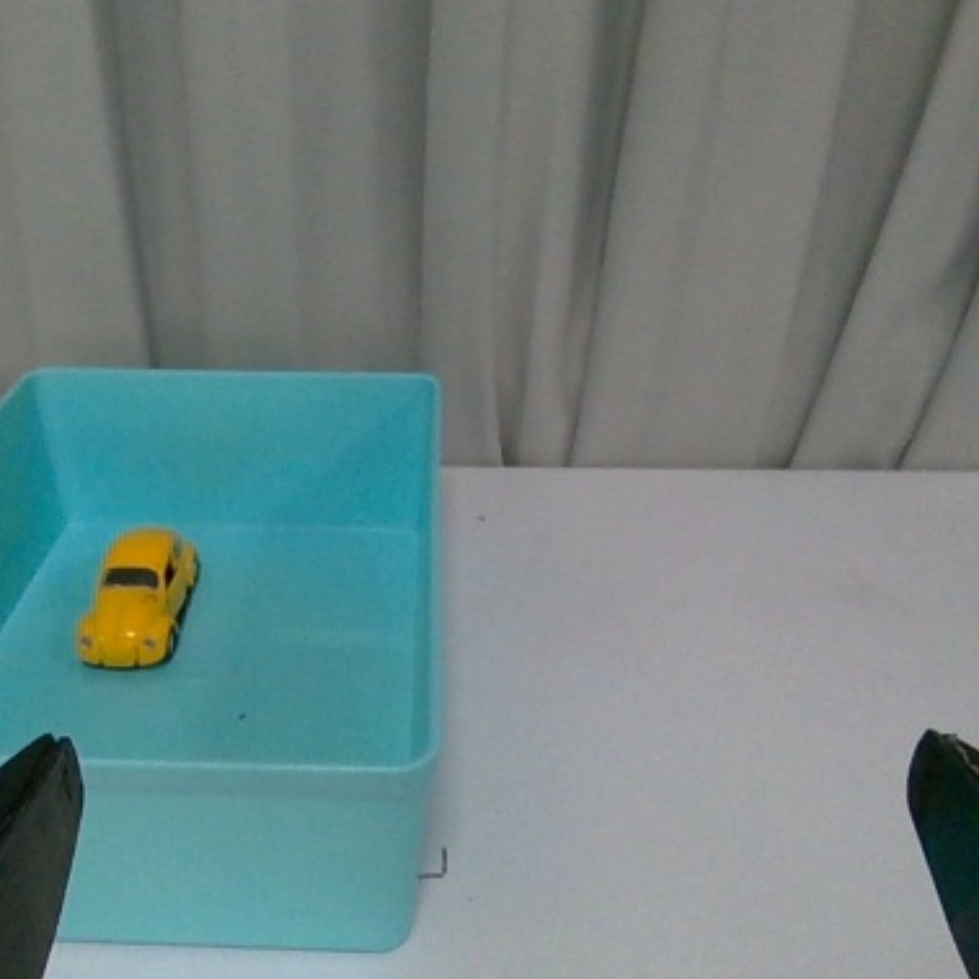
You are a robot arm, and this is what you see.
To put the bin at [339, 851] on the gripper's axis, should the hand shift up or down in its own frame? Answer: down
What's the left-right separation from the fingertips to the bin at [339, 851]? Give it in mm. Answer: 24 mm to the left
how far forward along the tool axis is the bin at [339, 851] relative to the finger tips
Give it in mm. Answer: 159 mm
